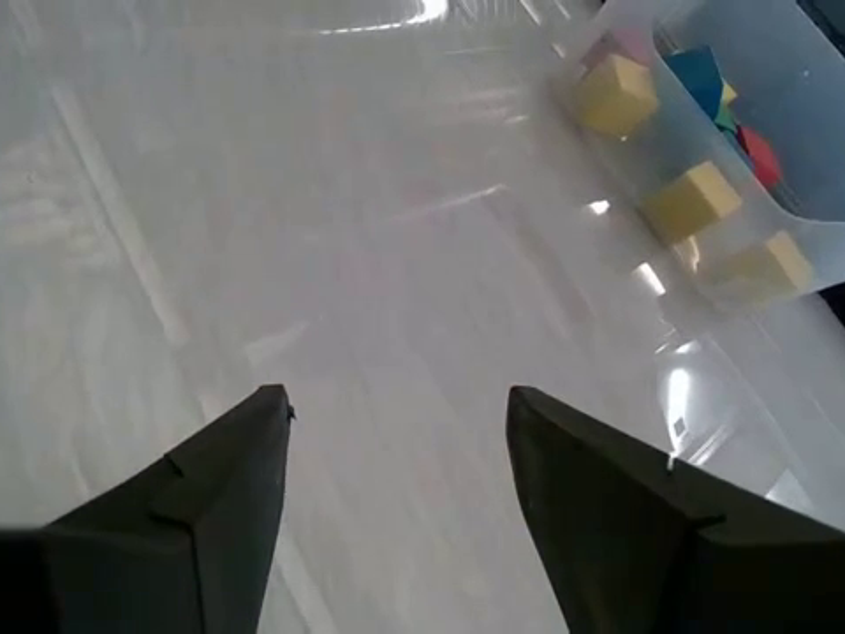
Does the tan block seen at (696, 201) measure less than 5 cm from side to side?
A: No B: Yes
Answer: B
i need the depth for the tan block seen at (696, 201)
A: 30 cm B: 51 cm
Answer: A
